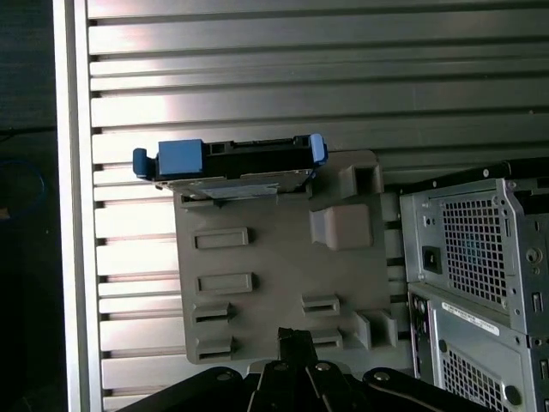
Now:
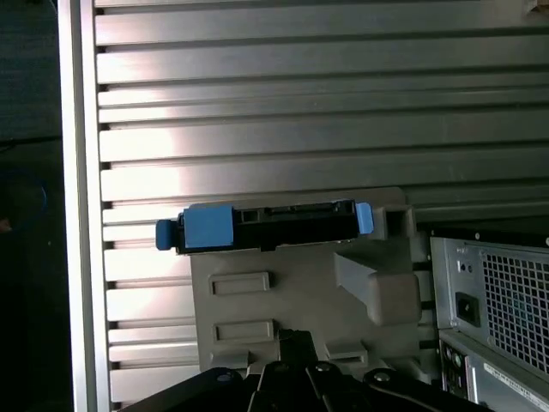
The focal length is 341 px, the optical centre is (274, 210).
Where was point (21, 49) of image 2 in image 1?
[19, 42]
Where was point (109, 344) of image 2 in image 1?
[99, 297]
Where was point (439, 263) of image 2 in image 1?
[408, 222]
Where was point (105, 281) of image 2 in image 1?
[96, 238]
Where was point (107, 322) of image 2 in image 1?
[97, 276]
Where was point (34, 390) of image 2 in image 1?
[32, 376]
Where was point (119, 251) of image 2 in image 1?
[109, 210]
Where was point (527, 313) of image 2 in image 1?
[477, 250]
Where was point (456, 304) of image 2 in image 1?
[423, 257]
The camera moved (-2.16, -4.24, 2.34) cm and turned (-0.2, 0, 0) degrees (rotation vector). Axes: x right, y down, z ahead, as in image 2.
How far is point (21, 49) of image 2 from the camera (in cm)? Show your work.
Match in image 1: (19, 42)
Lens distortion: small
With the camera's turn undone = (19, 42) rotated by (0.2, 0, 0) degrees = (19, 41)
Parallax in y = 41 - 49 = -8 px, too small to triangulate
Estimated depth: about 117.0 cm
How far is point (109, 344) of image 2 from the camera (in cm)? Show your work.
Match in image 1: (99, 297)
Lens distortion: small
With the camera's turn undone = (99, 297) rotated by (0.2, 0, 0) degrees = (99, 296)
Parallax in y = 296 - 344 = -48 px
Pixels from centre = 296 - 210 = 86 px
Depth = (focal length * move down - pixels from centre * move ahead) / parallax = (341 * (-4.24) - 86 * 2.34) / (-48) = (-1445.84 - 201.24) / (-48) = -1647.08 / (-48) = 34.3 cm
